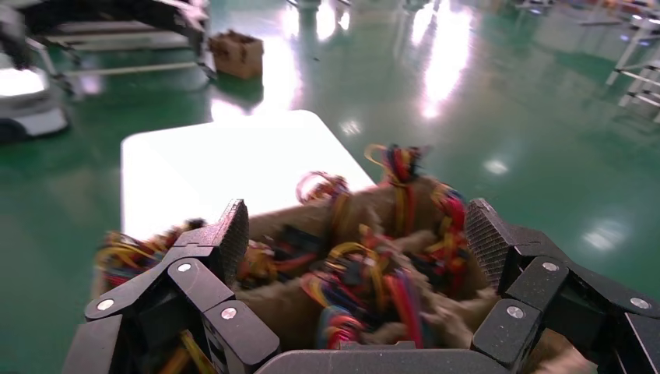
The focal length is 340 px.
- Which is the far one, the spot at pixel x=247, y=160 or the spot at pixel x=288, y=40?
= spot at pixel x=288, y=40
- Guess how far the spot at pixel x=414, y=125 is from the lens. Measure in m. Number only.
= 2.56
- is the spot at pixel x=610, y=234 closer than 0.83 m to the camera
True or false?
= false
